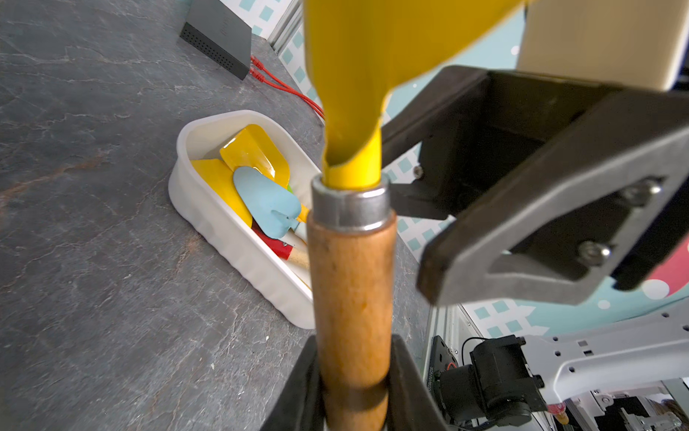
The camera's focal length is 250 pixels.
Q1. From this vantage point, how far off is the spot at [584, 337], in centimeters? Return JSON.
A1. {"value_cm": 31.6}

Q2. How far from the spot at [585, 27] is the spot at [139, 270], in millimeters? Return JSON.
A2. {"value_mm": 299}

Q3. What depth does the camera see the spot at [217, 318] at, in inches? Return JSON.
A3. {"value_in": 9.0}

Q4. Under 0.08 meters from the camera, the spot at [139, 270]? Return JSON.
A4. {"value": false}

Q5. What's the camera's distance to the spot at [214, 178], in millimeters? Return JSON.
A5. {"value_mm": 267}

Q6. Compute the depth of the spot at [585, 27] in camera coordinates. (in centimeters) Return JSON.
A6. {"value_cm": 8.9}

